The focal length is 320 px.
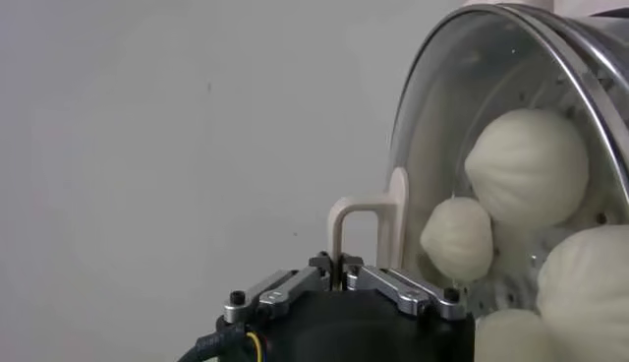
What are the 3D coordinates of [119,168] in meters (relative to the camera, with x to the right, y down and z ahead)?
(-0.305, -0.023, 0.493)

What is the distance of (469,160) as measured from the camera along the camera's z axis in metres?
0.219

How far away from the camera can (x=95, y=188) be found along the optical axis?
49.3cm

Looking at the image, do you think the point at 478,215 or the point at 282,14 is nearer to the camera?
the point at 478,215

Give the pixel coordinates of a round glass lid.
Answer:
(432,118)

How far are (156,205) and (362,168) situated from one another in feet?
1.064

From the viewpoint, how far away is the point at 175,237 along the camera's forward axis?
500mm

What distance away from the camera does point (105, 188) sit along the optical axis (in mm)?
493

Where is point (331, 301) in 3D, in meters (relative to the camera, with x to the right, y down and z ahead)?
(0.007, 0.060, 0.164)

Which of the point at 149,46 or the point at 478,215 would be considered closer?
the point at 478,215

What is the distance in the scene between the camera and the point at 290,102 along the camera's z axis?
1.635ft

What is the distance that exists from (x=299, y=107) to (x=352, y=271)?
0.339m

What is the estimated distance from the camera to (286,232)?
50.7 centimetres

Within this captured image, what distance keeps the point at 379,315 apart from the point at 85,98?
0.542 m

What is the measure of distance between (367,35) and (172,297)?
50.8 centimetres

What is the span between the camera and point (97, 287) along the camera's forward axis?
1.637 ft

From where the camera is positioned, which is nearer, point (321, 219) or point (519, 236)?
point (519, 236)

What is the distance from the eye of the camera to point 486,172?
0.206 m
